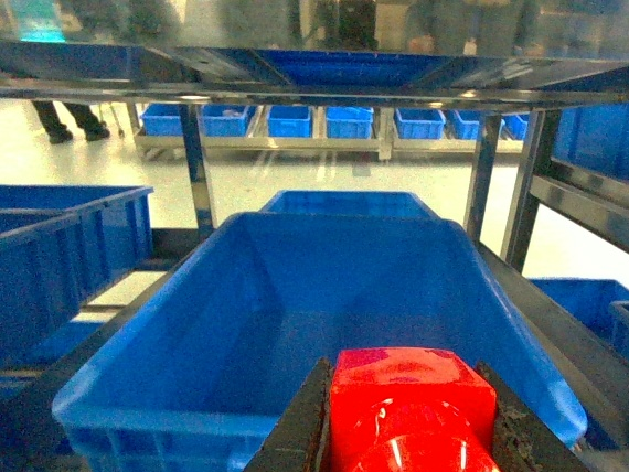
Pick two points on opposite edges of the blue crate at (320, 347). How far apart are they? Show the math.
True span ≈ 35.6 cm
Edge pixels: (53, 404), (513, 306)
Apparent span = √((513 - 53)² + (404 - 306)²) = 470 px
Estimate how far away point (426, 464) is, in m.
0.064
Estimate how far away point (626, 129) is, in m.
0.788
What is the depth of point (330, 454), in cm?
7.9
